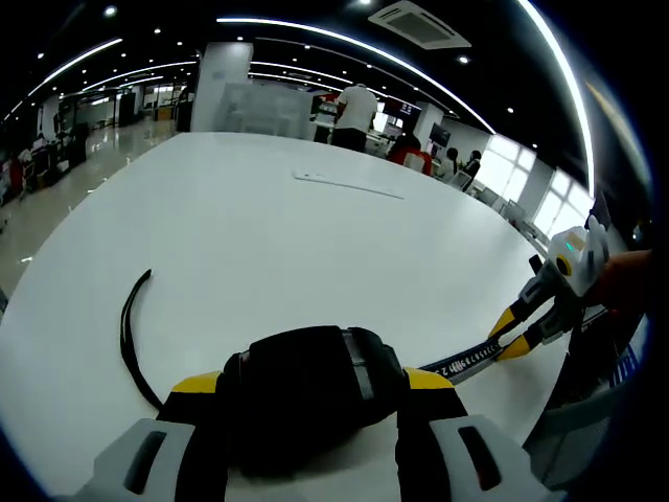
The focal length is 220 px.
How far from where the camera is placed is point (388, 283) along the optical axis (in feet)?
0.824

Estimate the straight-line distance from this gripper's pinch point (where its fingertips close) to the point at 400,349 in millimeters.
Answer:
98

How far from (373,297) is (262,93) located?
111.5 cm

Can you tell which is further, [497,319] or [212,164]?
[212,164]

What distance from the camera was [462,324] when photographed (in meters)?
0.227

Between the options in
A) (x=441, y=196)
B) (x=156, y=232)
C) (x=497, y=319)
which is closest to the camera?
(x=156, y=232)

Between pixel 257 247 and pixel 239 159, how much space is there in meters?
0.355

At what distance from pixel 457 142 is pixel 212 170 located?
7482 mm

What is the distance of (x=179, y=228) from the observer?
23.0 cm

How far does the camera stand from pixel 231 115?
2.741 ft

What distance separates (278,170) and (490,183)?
6.459 m

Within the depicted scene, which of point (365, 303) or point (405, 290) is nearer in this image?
point (365, 303)

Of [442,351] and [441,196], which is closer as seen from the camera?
[442,351]

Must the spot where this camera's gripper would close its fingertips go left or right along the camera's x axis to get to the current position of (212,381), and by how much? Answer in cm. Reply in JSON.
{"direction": "left", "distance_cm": 5.4}

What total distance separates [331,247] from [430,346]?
0.540ft

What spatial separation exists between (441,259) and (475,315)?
119mm

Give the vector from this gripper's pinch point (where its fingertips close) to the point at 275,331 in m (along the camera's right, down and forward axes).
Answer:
(-0.041, -0.005, 0.054)

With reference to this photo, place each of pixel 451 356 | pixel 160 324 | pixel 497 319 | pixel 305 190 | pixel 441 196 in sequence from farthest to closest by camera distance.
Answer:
pixel 441 196 > pixel 305 190 > pixel 497 319 > pixel 451 356 > pixel 160 324

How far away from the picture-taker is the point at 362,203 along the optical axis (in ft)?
1.382

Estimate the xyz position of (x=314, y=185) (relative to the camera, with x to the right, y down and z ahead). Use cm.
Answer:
(-1.7, -16.1, 43.4)

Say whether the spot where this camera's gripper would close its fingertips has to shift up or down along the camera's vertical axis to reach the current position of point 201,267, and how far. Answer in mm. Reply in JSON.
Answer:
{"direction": "up", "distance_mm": 56}

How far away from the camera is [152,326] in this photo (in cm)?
13.5

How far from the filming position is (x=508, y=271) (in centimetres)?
41.5

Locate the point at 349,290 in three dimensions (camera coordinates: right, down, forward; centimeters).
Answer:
(2.8, 2.7, 22.8)

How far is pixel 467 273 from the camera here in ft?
1.085

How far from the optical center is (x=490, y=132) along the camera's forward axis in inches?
160.83

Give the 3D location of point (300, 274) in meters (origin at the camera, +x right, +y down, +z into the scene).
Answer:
(-0.023, 0.011, 0.227)
